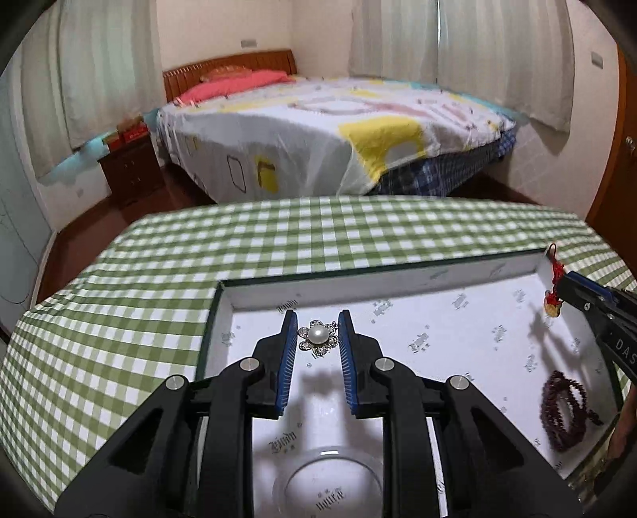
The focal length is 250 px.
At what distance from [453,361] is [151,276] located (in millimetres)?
320

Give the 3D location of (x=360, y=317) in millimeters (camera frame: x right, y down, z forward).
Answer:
(33, 46, 185)

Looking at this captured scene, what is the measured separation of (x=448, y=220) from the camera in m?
0.300

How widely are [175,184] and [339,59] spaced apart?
176.8 centimetres

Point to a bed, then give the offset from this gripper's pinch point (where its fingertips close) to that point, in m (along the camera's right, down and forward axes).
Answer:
(319, 132), offset (0.001, -0.233, 0.223)

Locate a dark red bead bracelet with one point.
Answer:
[565, 411]

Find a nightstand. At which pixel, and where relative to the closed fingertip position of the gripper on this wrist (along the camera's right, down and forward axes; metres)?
(131, 167), offset (-1.390, -0.702, 1.216)

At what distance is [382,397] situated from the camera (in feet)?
0.207

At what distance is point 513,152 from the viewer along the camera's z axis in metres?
1.074

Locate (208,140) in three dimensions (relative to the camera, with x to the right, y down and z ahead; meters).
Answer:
(-0.375, -0.399, 0.707)

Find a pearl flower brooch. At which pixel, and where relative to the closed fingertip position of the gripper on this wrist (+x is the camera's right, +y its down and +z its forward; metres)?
(319, 338), offset (0.000, 0.023, 0.041)

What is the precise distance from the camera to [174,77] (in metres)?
1.389

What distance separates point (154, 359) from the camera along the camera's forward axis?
0.160 meters

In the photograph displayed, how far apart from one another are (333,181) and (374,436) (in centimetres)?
33.7

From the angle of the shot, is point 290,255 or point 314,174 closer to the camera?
point 290,255

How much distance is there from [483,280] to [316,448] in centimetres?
20.1

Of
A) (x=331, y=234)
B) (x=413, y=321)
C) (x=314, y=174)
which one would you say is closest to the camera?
(x=413, y=321)

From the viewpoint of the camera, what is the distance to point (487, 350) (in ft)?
0.492

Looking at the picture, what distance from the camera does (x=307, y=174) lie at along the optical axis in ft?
1.353

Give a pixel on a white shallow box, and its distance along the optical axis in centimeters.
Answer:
(255,301), 18.8 centimeters

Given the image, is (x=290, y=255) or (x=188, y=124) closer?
(x=290, y=255)

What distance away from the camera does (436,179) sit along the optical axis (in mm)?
492

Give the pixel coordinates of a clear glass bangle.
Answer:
(333, 478)
